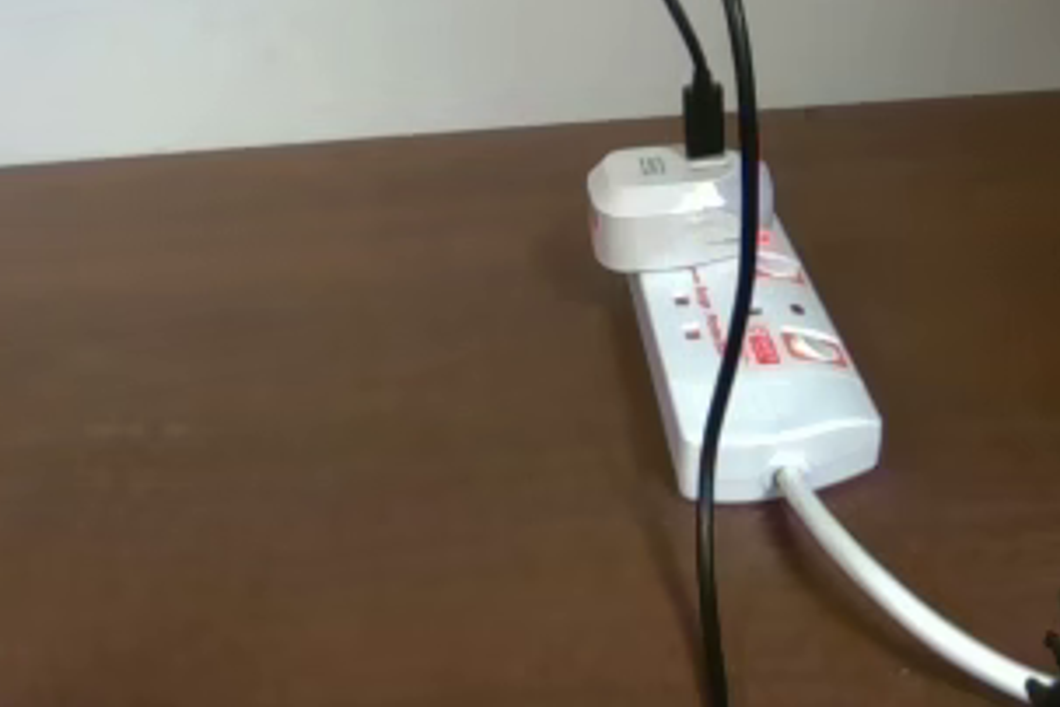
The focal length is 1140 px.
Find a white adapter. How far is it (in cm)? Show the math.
Pixel: (669, 194)
Endpoints: (664, 148), (664, 267)
Size in the image = 267 - 148 = 119 px
Real size ≈ 4.6 cm
Distance from the camera = focal length × real size / size in the image = 1140 × 4.6 / 119 = 44.1 cm
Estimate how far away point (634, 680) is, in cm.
30.1
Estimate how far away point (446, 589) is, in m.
0.332
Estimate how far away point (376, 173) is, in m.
0.589
